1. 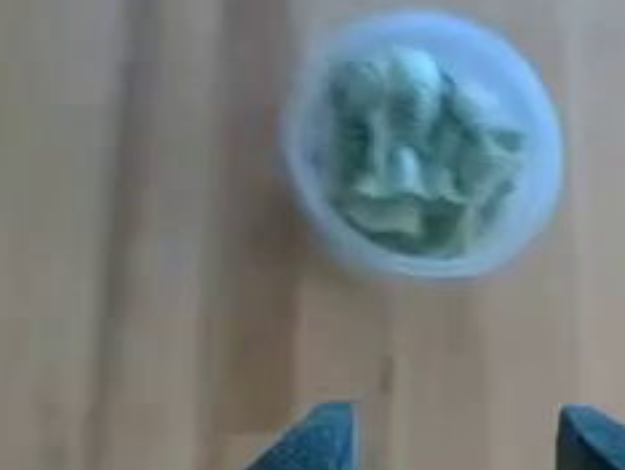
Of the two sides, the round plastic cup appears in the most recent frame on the right.
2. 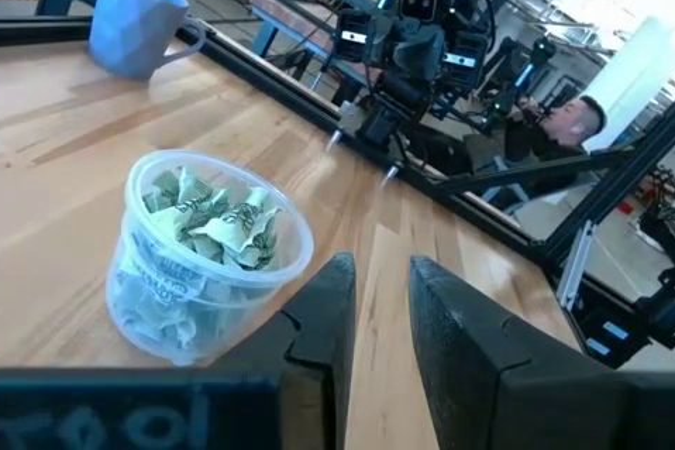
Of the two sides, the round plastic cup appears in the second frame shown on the left.
